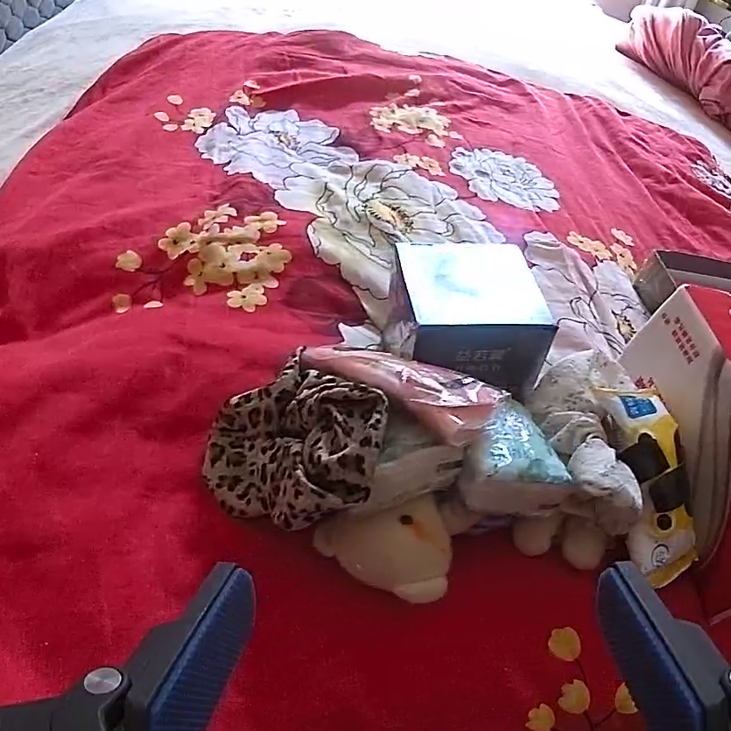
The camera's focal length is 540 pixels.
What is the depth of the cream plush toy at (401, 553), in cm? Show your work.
Physical span: about 4.9 cm
Opposite edges: (339, 566), (451, 544)
Apparent span = sqrt((451 - 339)^2 + (566 - 544)^2) = 114 px
Depth = focal length * physical span / apparent span = 540 * 4.9 / 114 = 23.2 cm
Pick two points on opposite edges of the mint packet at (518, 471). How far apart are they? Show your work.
Physical span: about 4.5 cm
Opposite edges: (487, 515), (544, 437)
Apparent span = sqrt((544 - 487)^2 + (515 - 437)^2) = 97 px
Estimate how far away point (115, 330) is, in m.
0.264
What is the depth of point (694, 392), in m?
0.272
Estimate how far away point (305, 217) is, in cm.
35.2
